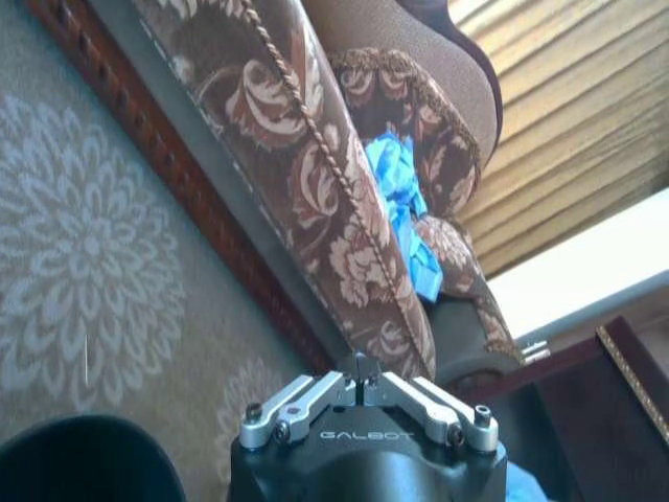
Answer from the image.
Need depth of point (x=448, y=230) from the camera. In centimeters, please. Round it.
about 145 centimeters
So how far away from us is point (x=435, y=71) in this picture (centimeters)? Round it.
about 157 centimeters
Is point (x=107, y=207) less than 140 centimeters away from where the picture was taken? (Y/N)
Y
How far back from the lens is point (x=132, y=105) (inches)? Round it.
about 26 inches
